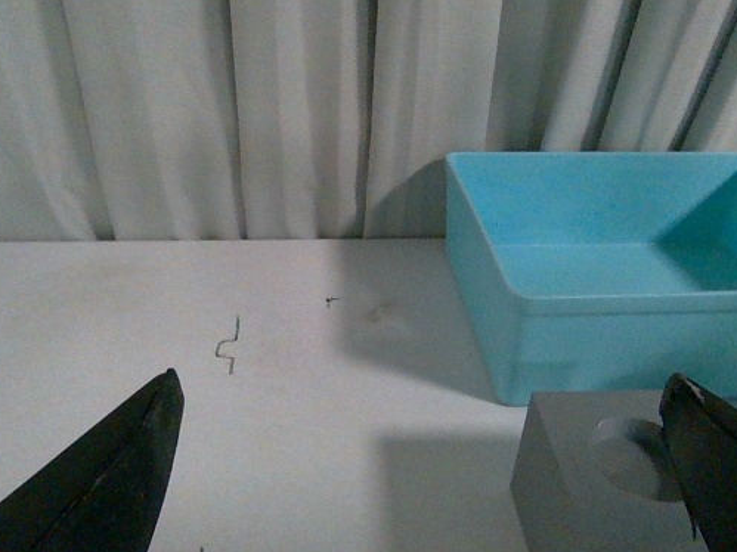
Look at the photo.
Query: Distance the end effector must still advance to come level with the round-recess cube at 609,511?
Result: 87 mm
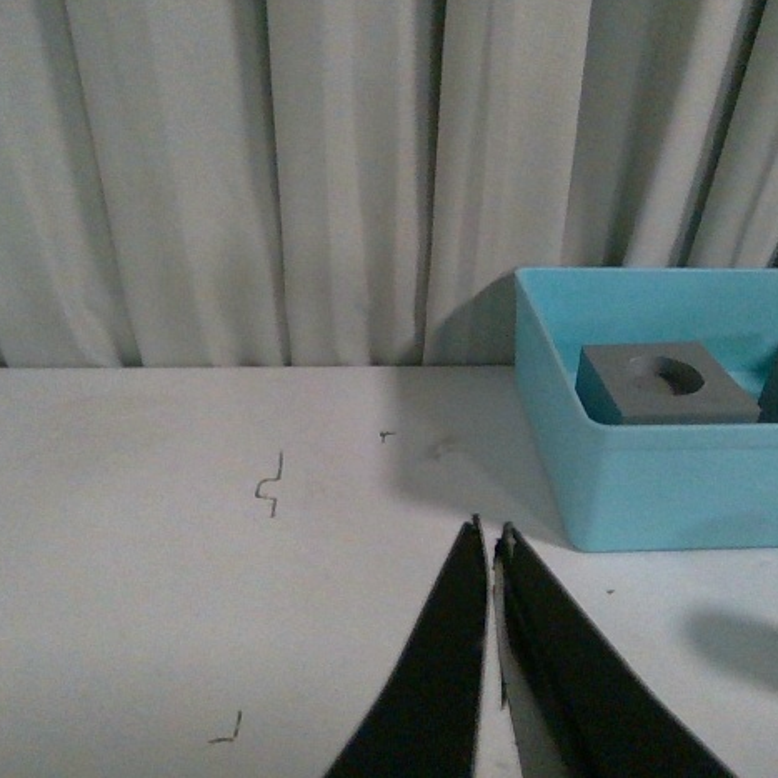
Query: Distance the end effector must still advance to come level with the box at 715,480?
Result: 230 mm
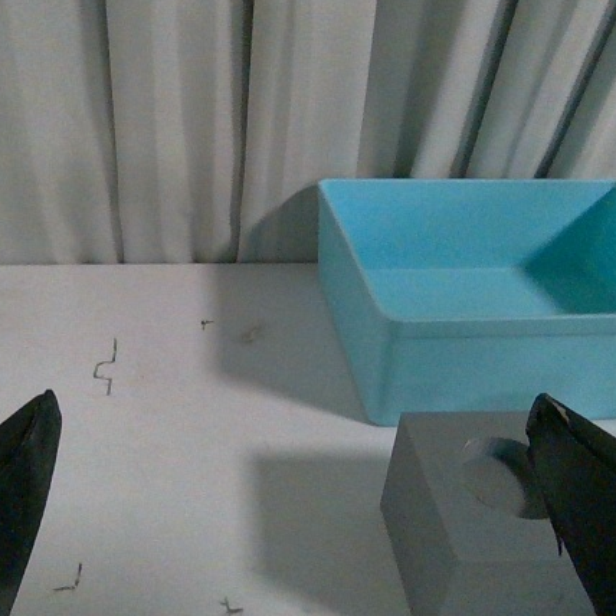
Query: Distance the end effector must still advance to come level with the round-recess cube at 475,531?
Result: 86 mm
